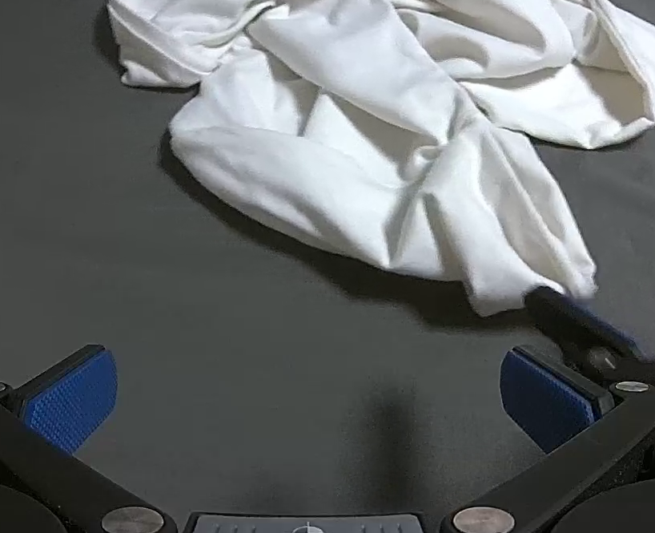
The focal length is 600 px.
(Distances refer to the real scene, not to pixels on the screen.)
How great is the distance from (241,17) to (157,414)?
0.26m

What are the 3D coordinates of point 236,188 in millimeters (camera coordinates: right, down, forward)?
(-45, -38, 292)

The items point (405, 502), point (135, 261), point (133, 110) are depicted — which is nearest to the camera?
point (405, 502)

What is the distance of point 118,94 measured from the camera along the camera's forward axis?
35.5cm

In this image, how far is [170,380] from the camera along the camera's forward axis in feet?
0.82

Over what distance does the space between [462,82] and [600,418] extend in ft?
0.99

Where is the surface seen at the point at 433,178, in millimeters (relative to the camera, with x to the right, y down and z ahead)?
(49, -40, 271)

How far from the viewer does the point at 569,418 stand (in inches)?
4.14

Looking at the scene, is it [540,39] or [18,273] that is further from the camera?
[540,39]

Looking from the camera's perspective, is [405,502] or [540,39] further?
[540,39]

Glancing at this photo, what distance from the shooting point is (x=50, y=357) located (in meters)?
0.25

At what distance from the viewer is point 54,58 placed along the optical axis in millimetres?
375

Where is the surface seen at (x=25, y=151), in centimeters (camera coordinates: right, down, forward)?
(-18.0, -6.5, 32.1)

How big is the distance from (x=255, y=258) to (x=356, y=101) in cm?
10.9

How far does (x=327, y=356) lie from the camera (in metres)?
0.27

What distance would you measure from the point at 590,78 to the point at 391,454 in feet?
1.00

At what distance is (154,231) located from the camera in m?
0.30

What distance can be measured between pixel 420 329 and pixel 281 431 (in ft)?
0.26

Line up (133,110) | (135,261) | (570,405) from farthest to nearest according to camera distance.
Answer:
(133,110), (135,261), (570,405)

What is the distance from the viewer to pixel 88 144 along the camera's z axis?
328 mm

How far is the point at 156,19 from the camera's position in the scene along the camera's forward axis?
0.35m

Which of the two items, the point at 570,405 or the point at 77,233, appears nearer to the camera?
the point at 570,405

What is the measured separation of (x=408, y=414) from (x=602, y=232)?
0.524 feet
